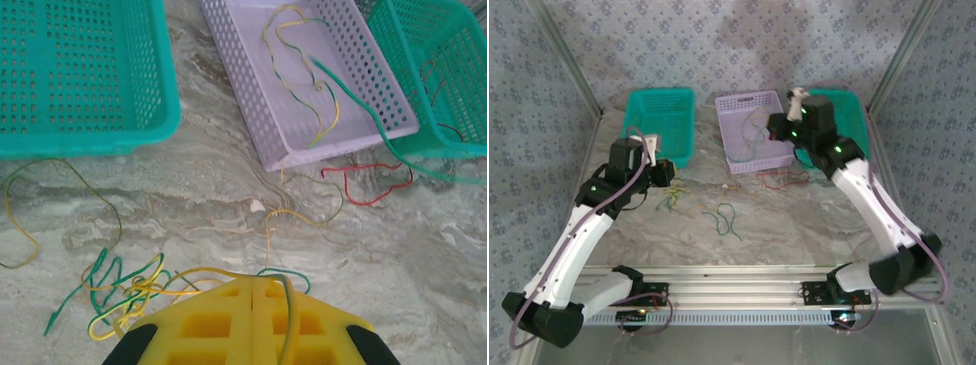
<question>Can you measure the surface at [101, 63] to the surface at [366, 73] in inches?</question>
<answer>16.4 inches</answer>
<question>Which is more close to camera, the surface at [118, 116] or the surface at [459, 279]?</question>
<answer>The surface at [118, 116]</answer>
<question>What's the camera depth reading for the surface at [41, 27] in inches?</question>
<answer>14.6 inches</answer>
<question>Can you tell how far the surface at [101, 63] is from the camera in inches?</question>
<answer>15.1 inches</answer>
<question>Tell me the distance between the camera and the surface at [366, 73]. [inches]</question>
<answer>20.2 inches</answer>
